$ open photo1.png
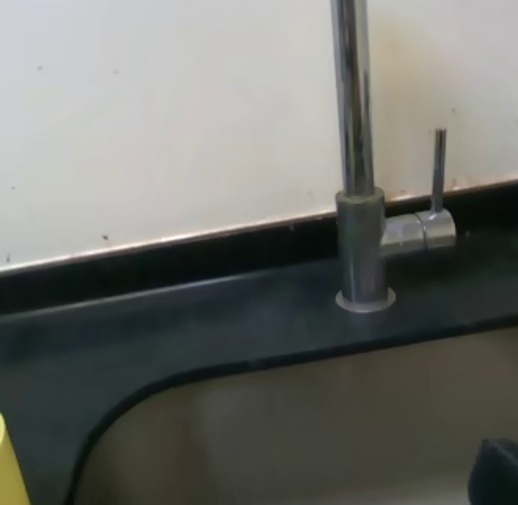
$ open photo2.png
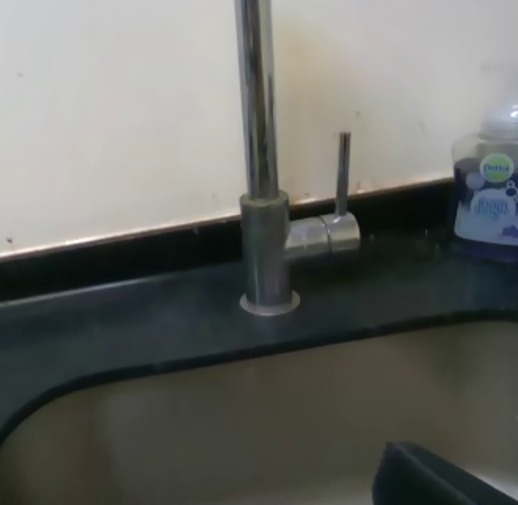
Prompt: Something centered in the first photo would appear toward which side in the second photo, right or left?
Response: left

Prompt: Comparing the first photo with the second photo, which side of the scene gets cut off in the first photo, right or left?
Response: right

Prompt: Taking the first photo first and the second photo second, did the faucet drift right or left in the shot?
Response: left

